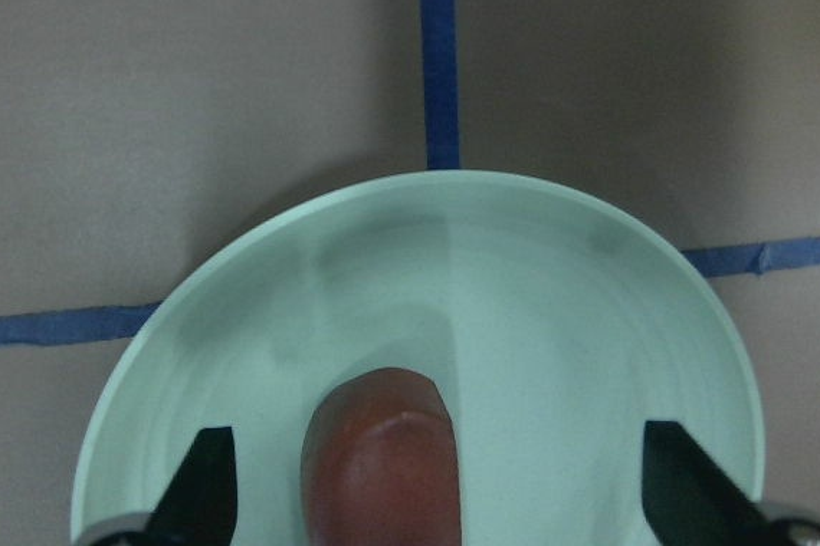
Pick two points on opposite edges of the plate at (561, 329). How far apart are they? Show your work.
Physical size ≈ 17.2 cm
Opposite edges: (121, 358), (747, 358)
Size in the image = 747 - 121 = 626 px
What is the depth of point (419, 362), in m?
0.201
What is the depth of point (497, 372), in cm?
20.6
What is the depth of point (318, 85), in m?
0.187
